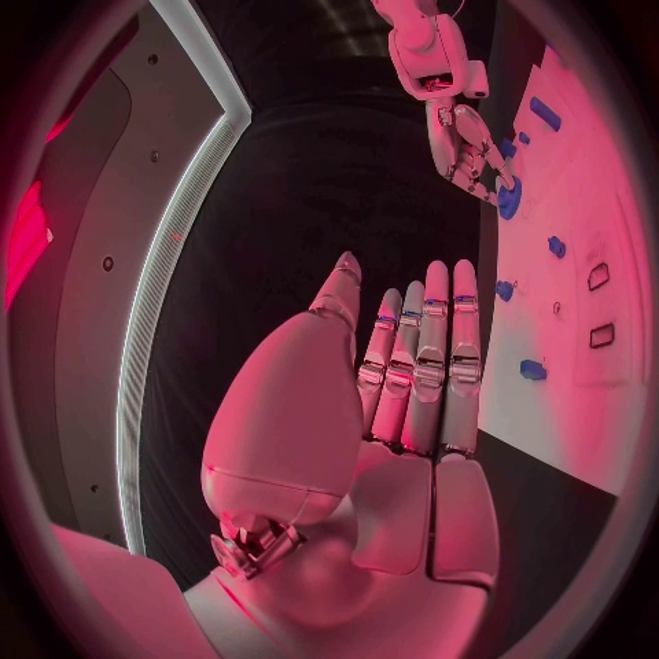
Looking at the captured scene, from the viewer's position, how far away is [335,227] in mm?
674

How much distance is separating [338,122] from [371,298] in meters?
0.916

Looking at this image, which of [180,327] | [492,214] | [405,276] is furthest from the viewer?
[180,327]

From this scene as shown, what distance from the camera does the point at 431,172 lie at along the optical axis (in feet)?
2.006

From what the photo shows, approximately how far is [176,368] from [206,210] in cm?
80.7

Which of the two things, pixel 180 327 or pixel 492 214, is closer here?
pixel 492 214

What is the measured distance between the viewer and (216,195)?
97.5cm

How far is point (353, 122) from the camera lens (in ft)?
2.638

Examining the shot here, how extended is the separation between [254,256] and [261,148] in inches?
29.14

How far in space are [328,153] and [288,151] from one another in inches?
10.51

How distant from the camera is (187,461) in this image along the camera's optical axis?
634 mm

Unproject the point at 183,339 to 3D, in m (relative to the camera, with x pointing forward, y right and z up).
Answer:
(0.776, -0.755, -0.035)

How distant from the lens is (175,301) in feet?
2.835

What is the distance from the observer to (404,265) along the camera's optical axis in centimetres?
57.8

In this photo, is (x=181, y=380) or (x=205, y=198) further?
(x=205, y=198)

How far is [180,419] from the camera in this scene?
0.687 meters

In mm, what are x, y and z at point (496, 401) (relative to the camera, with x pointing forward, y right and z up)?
(168, 195, -67)
